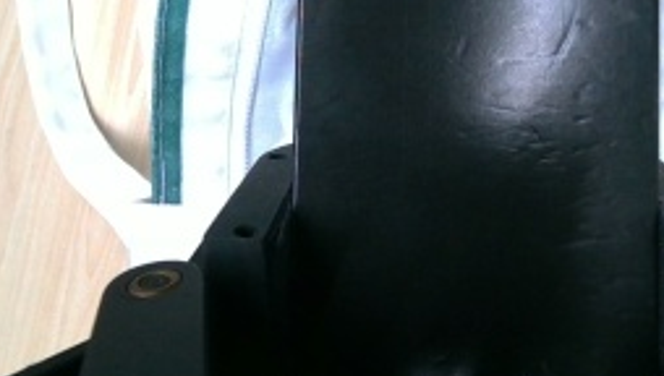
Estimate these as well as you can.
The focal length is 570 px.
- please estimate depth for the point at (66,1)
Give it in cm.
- Roughly 32.7 cm.
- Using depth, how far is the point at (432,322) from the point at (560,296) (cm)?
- Roughly 1.9 cm.
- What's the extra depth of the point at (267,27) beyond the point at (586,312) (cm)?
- Roughly 11.4 cm.
